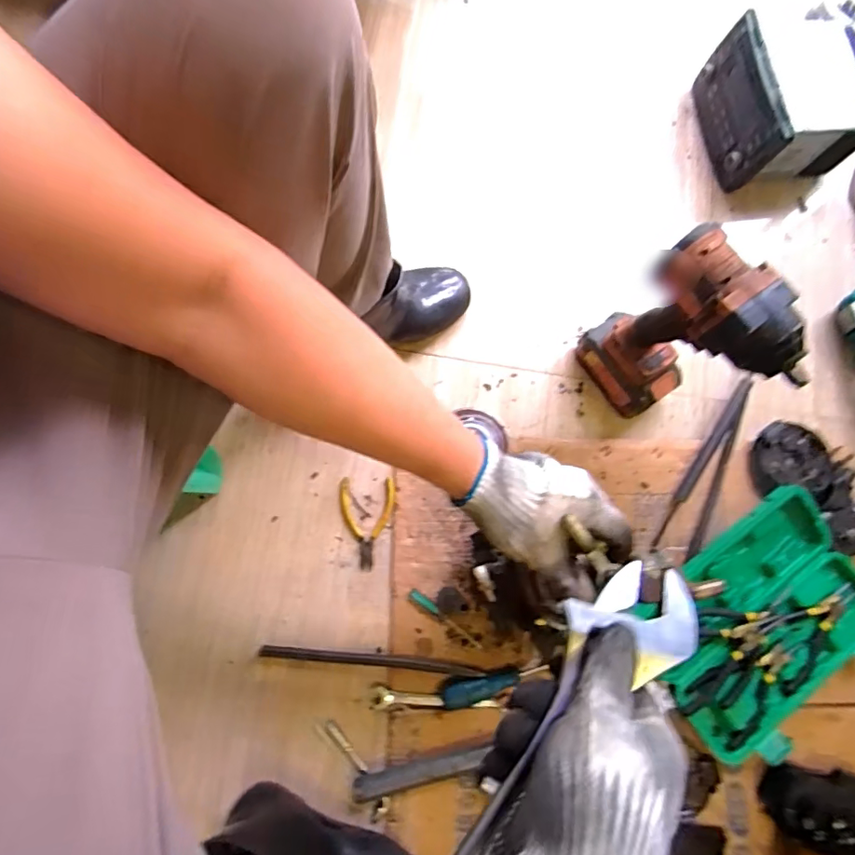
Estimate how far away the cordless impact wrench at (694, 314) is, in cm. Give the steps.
Edges: (773, 268), (623, 418)
Actual size across the line of sight ~ 24.1 cm
Size in the image = sqrt((773 - 623)**2 + (418 - 268)**2) = 212 px
Focal length ~ 520 px
Depth = focal length * actual size / size in the image = 520 * 24.1 / 212 = 59.1 cm
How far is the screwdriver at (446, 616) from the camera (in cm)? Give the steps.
Edges: (412, 589), (480, 646)
Actual size across the line of sight ~ 10.8 cm
Size in the image = sqrt((480 - 412)**2 + (646 - 589)**2) = 89 px
Depth = focal length * actual size / size in the image = 520 * 10.8 / 89 = 63.1 cm
